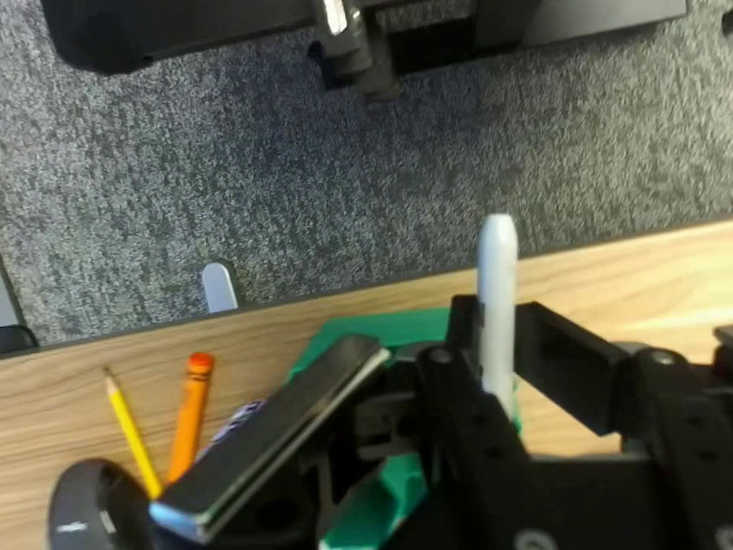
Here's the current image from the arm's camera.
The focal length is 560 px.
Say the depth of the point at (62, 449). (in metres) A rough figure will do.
It's roughly 0.42 m from the lens.
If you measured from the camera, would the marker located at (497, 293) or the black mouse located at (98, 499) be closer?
It's the marker.
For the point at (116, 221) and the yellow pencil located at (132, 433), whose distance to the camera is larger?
That's the point at (116, 221).
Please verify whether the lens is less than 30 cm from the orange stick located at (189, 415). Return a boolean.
False
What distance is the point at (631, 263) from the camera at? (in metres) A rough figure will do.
Estimated at 0.33 m.
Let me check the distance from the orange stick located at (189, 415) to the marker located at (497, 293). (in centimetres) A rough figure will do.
That's roughly 29 cm.
